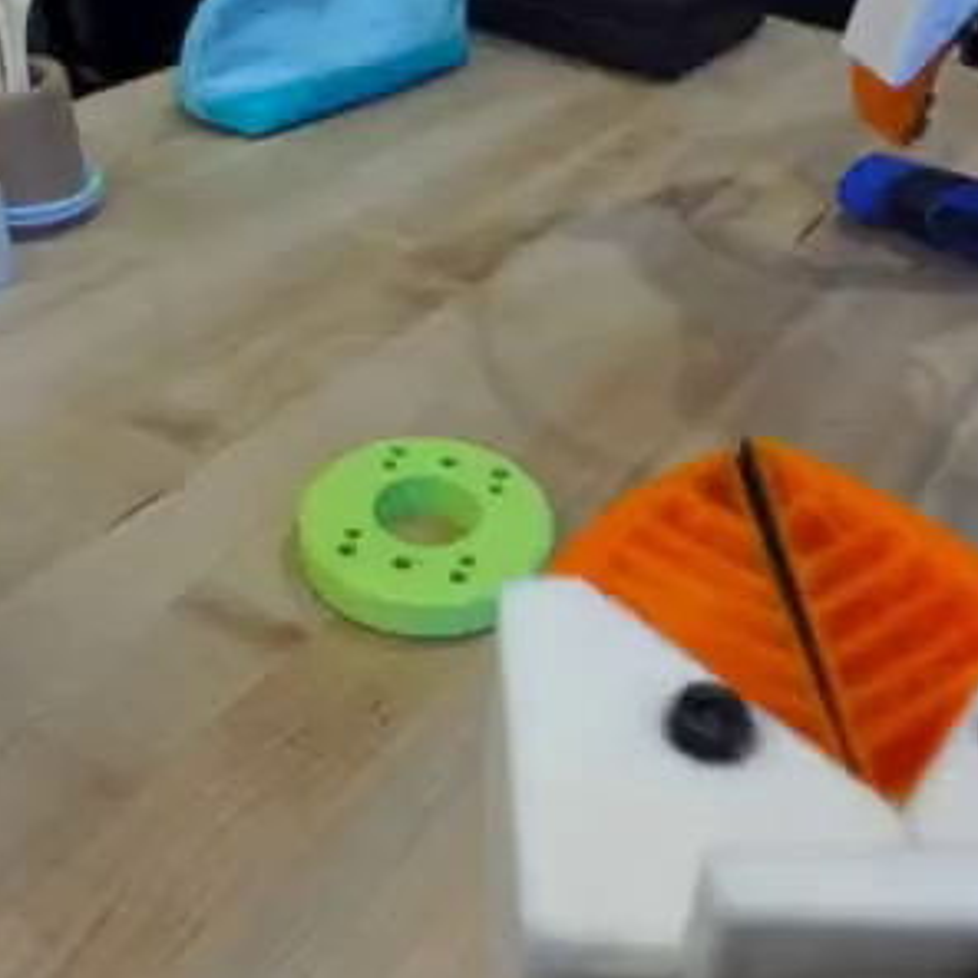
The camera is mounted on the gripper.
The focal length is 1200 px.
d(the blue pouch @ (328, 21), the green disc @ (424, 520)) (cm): 41.0
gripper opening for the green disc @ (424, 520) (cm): 8.6
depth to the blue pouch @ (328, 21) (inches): 28.6
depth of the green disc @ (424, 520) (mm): 432
